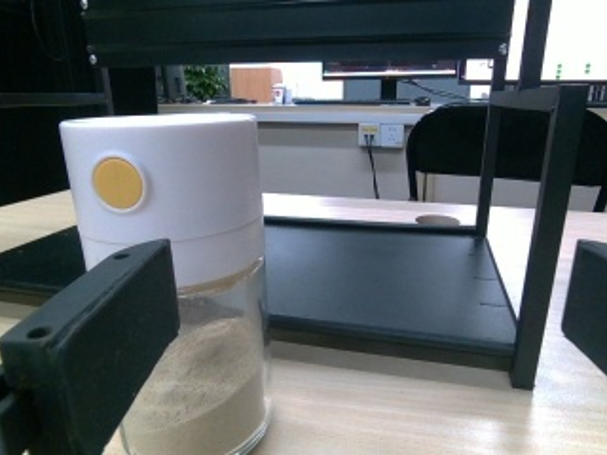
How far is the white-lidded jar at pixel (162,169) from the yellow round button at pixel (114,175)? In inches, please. Somewhere around 0.6 in.
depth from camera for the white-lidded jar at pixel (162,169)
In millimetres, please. The depth is 126 mm.
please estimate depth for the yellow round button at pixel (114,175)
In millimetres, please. Roughly 125 mm from the viewpoint.
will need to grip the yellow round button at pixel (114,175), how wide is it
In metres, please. Roughly 0.016 m.
